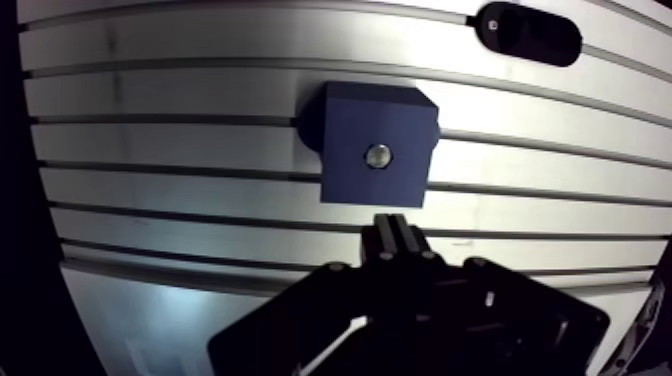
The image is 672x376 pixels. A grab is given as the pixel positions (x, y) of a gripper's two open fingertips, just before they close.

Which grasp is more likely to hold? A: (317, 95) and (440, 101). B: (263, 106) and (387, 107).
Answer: A

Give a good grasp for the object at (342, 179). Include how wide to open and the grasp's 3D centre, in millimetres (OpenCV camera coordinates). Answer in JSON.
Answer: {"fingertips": [[316, 137], [436, 146]], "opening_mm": 90, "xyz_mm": [41, -37, 279]}

